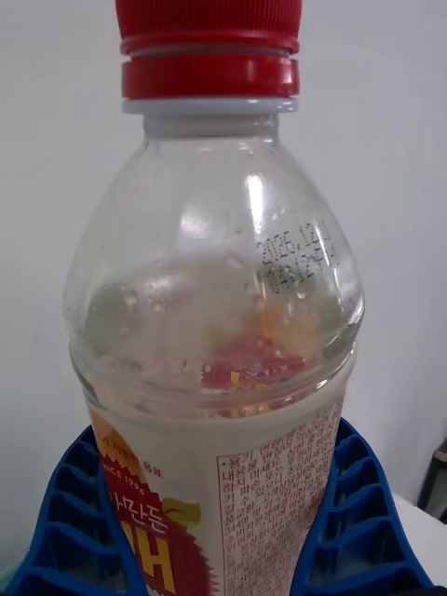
Estimate, in the real 3D scene, the distance from point (325, 88) to point (29, 342). Use metres. Digits only. -> 0.351
Give me the range from the camera to point (372, 385). Use metres. Digits only. -> 0.660
Judging from the image, how far is point (367, 31) from point (27, 371) in metres? Digits only. -> 0.454
Is point (27, 371) nearer the camera than point (367, 31) is? (Y/N) -> Y
What's the z-distance of point (29, 342) from the camera in metres? Digits only. -> 0.229
Tell me whether point (105, 134) is closer to the camera than point (325, 88). (Y/N) -> Y
how far is it point (105, 134) to point (372, 385)
Use metres. Digits only. -> 0.610
For this image, determine the depth of point (32, 246). Use metres. Digits only. -> 0.216
